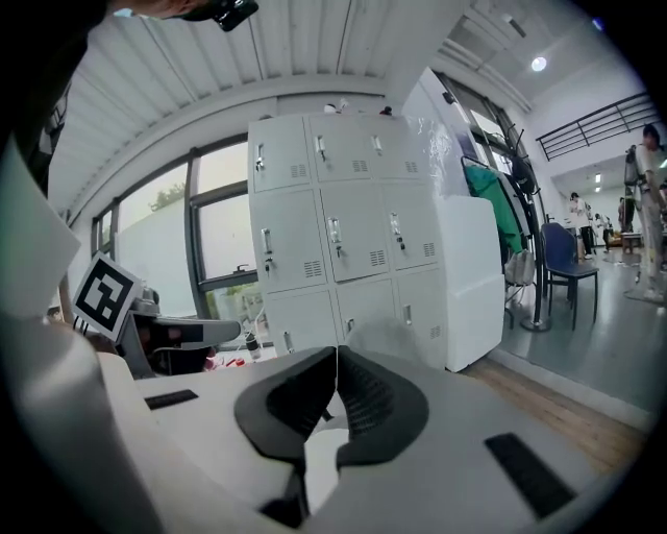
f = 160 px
Q1. How far away from the viewer does the surface at (245,148) sit?
(A) 447.6 centimeters
(B) 195.2 centimeters
(C) 295.6 centimeters
(D) 129.0 centimeters
A1. D

Q2. What is the distance between the camera and the surface at (396,207)?
(A) 36.6 centimeters
(B) 71.4 centimeters
A2. B

Q3. Range to the surface at (460,320)?
(A) 71.5 centimeters
(B) 40.4 centimeters
A3. A

Q4. What's the z-distance of the surface at (292,328) from the camera?
(A) 307.9 centimeters
(B) 143.3 centimeters
(C) 66.7 centimeters
(D) 31.0 centimeters
A4. C

